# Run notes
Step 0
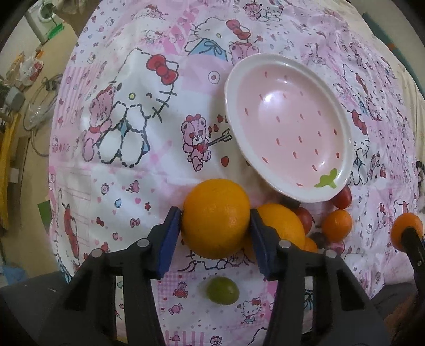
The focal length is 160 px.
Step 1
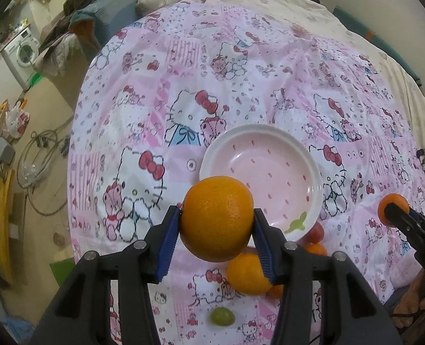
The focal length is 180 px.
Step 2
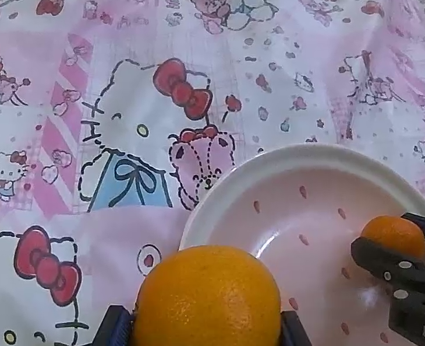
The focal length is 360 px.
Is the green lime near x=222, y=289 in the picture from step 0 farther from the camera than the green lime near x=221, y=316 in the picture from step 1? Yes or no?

No.

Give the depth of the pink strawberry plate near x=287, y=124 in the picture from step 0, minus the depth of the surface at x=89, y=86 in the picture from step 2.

-7.2 centimetres.

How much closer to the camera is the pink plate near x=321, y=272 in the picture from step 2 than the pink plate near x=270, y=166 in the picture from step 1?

6.5 centimetres.

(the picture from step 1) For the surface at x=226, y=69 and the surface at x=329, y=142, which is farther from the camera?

The surface at x=226, y=69.

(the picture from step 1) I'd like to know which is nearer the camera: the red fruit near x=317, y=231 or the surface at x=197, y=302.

The surface at x=197, y=302.

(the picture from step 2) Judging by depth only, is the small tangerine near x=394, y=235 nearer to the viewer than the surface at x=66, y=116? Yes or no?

Yes.

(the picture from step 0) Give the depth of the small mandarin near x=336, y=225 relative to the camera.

About 14.3 centimetres.

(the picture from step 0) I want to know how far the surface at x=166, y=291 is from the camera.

About 12.1 centimetres.

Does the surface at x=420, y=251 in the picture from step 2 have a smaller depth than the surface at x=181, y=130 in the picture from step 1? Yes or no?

Yes.

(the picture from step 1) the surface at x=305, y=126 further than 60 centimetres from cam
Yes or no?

No.

